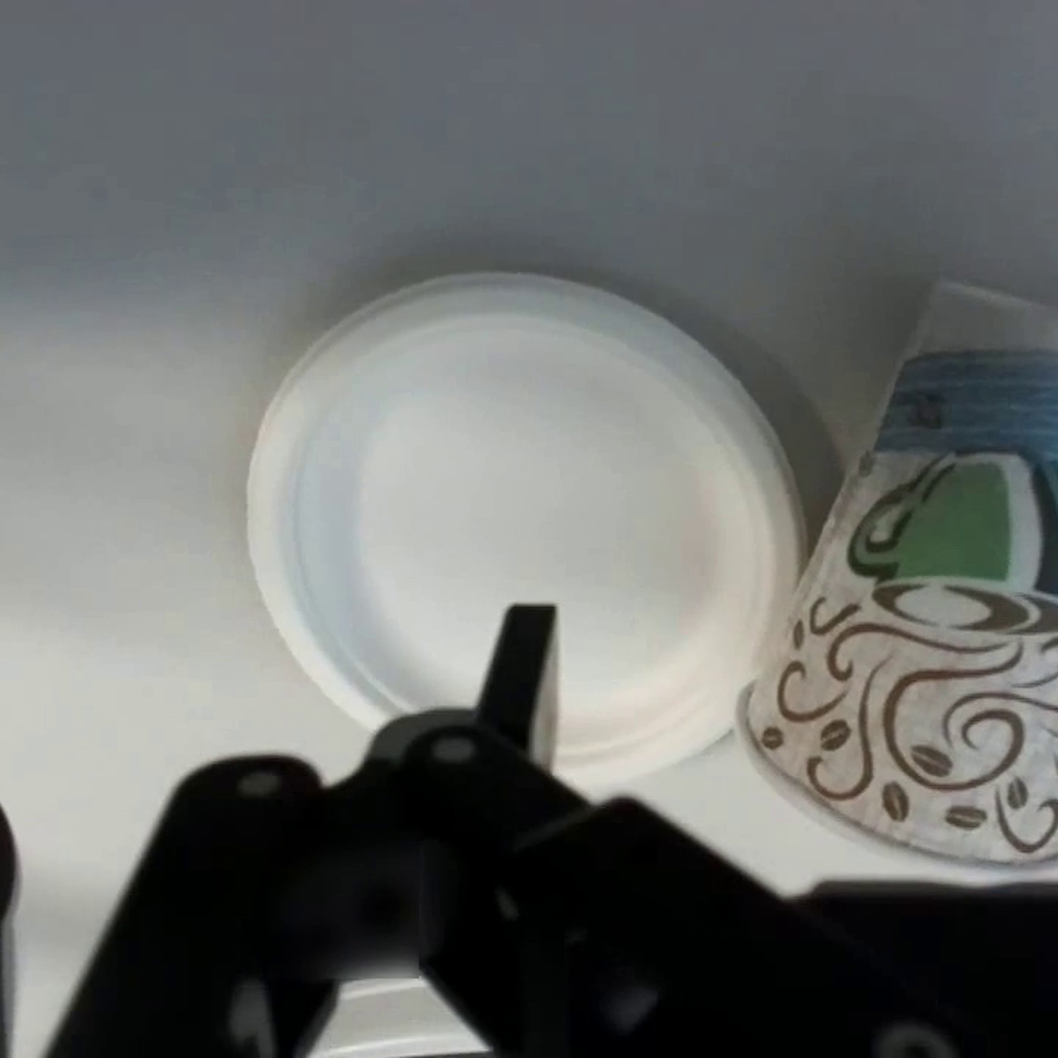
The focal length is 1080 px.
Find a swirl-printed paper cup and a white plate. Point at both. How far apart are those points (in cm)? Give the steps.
Swirl-printed paper cup: at (938, 700), depth ≈ 22.2 cm
White plate: at (520, 453), depth ≈ 29.1 cm
Gap across the image ≈ 10.9 cm
Depth gap = 29.1 - 22.2 = 6.9 cm
Distance = sqrt(gap across the image^2 + depth gap^2) = sqrt(10.9^2 + 6.9^2) = 12.9 cm
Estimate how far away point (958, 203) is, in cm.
25.3
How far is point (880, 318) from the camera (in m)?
0.27
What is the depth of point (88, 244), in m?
0.28
